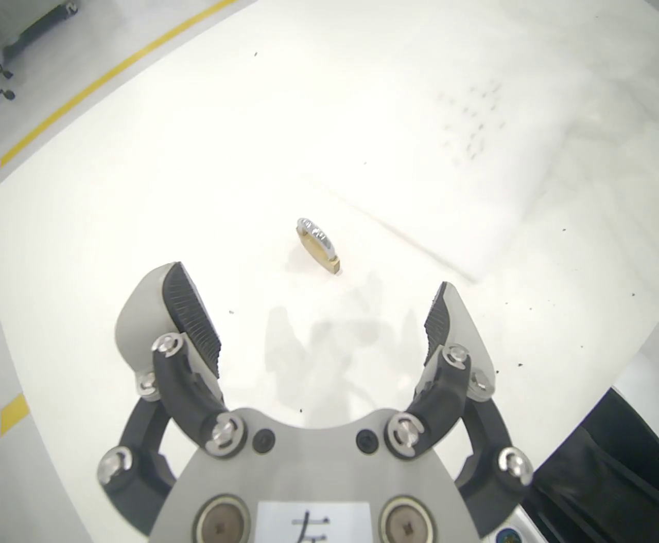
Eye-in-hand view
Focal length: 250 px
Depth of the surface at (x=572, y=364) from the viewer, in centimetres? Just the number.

19.2

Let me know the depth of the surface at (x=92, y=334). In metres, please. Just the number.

0.225

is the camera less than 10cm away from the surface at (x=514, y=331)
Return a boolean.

False

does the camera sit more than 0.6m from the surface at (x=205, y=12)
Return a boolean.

True

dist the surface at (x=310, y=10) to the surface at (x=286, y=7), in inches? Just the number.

1.3

